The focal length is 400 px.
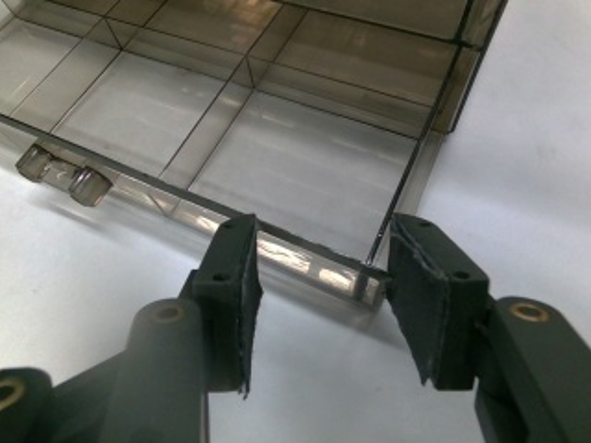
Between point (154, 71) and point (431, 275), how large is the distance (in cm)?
15.9

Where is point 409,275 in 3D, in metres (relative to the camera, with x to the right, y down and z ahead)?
(0.024, 0.011, 0.084)

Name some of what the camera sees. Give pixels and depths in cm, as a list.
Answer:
- small latch (65, 174): 12.1 cm

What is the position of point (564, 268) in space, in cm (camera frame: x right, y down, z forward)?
(8.3, 1.5, 12.5)

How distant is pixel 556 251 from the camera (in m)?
0.128

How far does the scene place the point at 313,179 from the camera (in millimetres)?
146

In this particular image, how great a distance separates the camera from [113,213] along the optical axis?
145mm

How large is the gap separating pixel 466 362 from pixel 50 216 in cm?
14.4

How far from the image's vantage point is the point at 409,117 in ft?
0.513

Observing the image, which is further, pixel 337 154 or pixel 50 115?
pixel 50 115

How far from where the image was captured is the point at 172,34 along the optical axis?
190 mm

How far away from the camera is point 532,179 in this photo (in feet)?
0.461

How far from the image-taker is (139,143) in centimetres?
16.0

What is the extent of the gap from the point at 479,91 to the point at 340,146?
0.062 meters

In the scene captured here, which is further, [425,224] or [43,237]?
[43,237]

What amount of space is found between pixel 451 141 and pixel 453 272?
0.093m

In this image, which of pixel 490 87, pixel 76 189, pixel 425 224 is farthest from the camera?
pixel 490 87

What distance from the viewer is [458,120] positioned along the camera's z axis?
154mm
